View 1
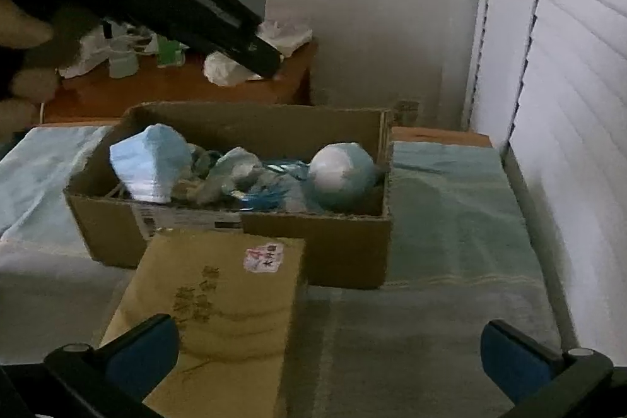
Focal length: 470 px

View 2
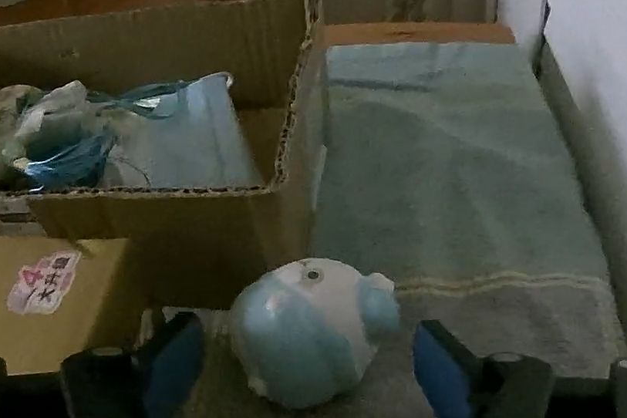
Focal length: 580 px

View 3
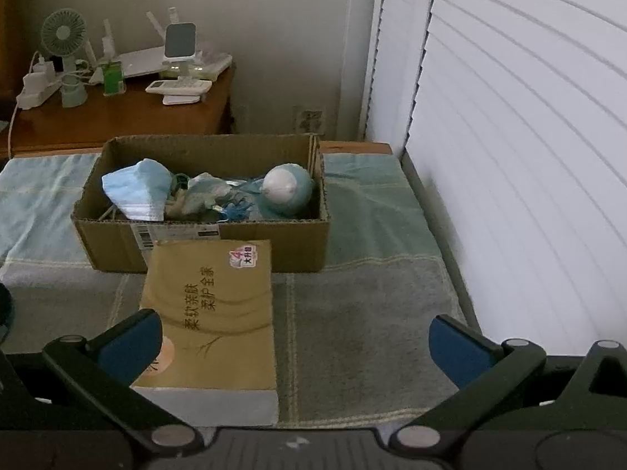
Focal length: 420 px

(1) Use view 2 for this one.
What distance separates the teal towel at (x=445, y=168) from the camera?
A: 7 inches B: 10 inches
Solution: B
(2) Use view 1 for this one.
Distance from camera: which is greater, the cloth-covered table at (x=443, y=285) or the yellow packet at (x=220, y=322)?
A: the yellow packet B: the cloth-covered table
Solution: B
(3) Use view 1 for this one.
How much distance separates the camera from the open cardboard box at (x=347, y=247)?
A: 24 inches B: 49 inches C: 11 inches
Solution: C
